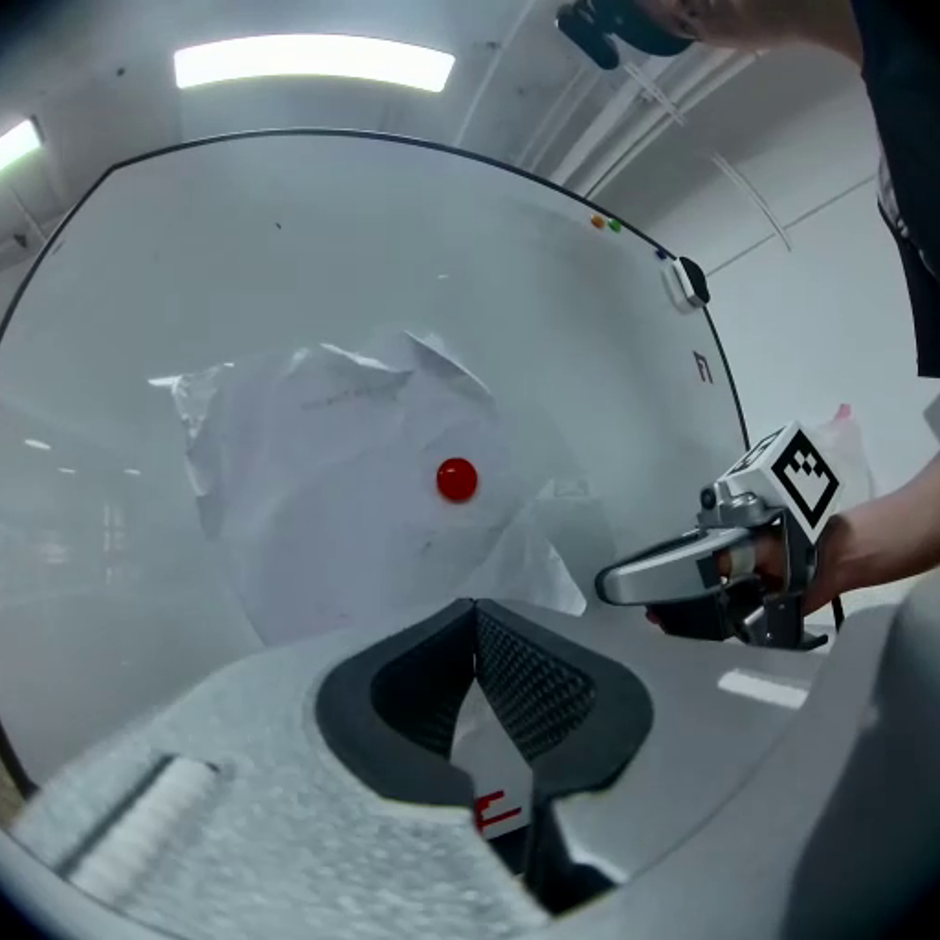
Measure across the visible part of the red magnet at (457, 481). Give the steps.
Actual size ~ 3.4 cm
Opposite edges: (457, 458), (457, 503)
Size in the image = 503 - 458 = 45 px
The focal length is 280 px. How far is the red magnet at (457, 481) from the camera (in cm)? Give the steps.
Depth = focal length * actual size / size in the image = 280 * 3.4 / 45 = 21.2 cm
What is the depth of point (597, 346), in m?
0.29
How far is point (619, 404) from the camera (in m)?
0.29
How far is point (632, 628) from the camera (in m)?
0.24
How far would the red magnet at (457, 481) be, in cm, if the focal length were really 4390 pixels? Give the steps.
Depth = focal length * actual size / size in the image = 4390 * 3.4 / 45 = 331.7 cm
